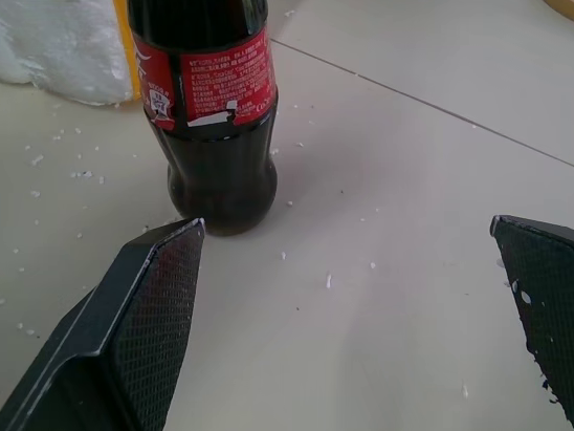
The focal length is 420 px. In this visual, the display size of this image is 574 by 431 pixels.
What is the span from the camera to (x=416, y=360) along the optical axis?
0.627ft

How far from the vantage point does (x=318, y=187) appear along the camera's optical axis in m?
0.244

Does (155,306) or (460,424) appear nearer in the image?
(155,306)

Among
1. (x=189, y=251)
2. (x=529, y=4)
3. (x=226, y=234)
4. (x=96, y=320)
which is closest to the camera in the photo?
(x=96, y=320)

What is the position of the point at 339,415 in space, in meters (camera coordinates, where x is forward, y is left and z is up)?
(0.177, -0.023, -0.086)

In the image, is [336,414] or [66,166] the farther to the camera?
[66,166]

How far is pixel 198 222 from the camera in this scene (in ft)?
0.330

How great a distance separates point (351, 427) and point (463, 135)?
0.198 meters

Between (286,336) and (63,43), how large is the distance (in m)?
0.195

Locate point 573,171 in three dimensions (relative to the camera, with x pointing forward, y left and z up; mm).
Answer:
(263, -186, 29)

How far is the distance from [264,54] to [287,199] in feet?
0.325

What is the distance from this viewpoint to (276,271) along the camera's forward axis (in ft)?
0.701

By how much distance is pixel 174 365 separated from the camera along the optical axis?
0.078 m

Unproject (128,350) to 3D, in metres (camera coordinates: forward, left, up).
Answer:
(0.062, 0.024, -0.020)

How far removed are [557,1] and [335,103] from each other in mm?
252

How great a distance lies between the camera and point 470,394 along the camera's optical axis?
0.180 m

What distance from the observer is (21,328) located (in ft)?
0.621

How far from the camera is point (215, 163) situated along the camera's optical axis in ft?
0.584

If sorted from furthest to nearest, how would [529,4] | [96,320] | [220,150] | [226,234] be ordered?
[529,4]
[226,234]
[220,150]
[96,320]

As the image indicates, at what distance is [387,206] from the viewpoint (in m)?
0.239

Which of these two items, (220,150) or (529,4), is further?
(529,4)

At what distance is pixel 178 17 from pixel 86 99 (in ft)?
0.500

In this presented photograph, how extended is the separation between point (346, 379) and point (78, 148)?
0.203m
